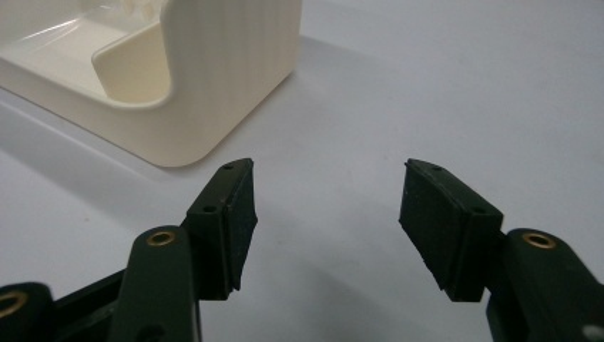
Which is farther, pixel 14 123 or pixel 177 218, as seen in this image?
pixel 14 123

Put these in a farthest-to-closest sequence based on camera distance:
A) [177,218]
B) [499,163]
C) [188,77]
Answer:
[499,163] > [177,218] > [188,77]

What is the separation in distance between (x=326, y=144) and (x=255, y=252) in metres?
0.076

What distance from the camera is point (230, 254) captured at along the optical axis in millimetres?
75

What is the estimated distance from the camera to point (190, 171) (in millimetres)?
168

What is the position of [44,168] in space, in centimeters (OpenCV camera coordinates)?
(-14.0, -0.1, 16.8)

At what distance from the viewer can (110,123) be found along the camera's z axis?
149 mm

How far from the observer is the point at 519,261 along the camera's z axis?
0.060 metres

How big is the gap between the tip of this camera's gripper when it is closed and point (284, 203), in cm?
4.8

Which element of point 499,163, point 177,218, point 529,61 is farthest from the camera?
point 529,61

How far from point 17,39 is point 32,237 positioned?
19.2 cm

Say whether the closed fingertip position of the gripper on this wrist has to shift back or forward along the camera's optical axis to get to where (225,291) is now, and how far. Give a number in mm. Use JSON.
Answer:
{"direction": "back", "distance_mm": 37}

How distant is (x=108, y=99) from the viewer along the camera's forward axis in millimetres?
129

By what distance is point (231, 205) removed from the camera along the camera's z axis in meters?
0.075

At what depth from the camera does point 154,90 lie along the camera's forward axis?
0.158 m

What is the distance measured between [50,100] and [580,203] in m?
0.288

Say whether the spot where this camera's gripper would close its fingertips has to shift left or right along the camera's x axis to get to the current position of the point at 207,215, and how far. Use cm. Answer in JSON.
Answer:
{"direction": "left", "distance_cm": 3.0}

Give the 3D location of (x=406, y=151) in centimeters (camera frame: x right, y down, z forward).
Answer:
(6.1, -1.1, 17.9)

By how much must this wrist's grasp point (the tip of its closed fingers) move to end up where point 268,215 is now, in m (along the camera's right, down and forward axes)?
(-0.025, 0.015, 0.039)

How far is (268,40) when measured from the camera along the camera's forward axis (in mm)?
172

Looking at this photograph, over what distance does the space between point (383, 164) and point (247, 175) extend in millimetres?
100

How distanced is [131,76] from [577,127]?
0.258 metres

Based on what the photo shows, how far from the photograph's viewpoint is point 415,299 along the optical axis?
0.126 meters

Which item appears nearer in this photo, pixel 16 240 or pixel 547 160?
pixel 16 240

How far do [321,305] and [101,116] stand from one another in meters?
0.132

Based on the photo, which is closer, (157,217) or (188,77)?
(188,77)

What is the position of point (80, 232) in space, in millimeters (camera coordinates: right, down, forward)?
(-103, 29, 144)
